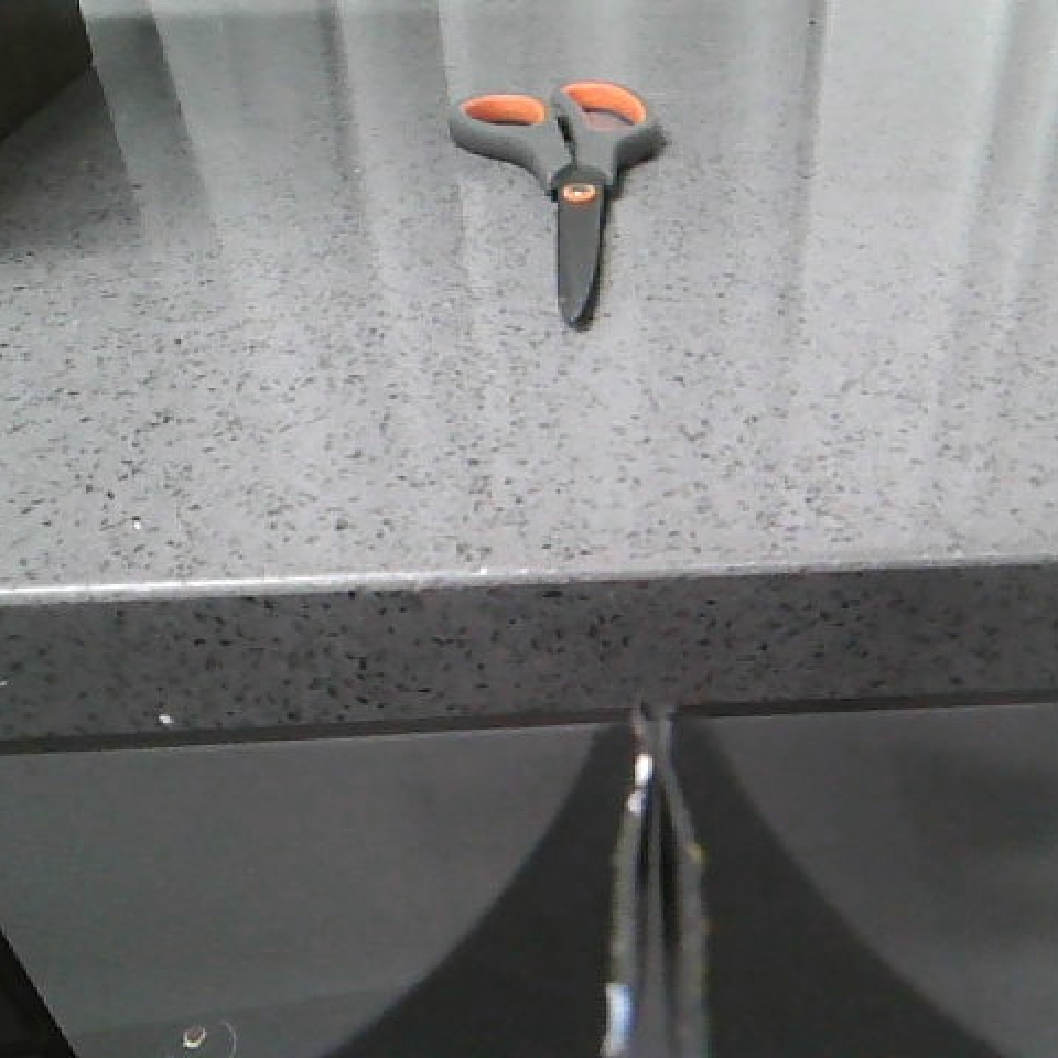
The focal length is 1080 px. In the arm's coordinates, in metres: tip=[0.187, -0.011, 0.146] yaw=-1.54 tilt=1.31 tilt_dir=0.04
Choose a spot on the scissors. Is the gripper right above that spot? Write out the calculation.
Scissors: pixel (596, 131)
Where the gripper would land: (677, 1014)
Offset right in the picture ≈ -0.018 m
Offset up in the picture ≈ 0.332 m
Picture right, in the arm's axes = (cos(yaw), sin(yaw)) = (cos(-1.54), sin(-1.54)) = (0.031, -1.000)
Picture up, in the arm's axes = (-sin(yaw), cos(yaw)) = (1.000, 0.031)
Move = offset right × picture right + offset up × picture up = -0.018 × (0.031, -1.000) + 0.332 × (1.000, 0.031) = (0.331, 0.028) m
Target = tip + move = (0.187, -0.011) + (0.331, 0.028) = (0.518, 0.017) m
Length of the move = √(0.331² + 0.028²) = 0.332 m
Lined up (within 0.02 m)? 0.332 ≥ 0.02, so no
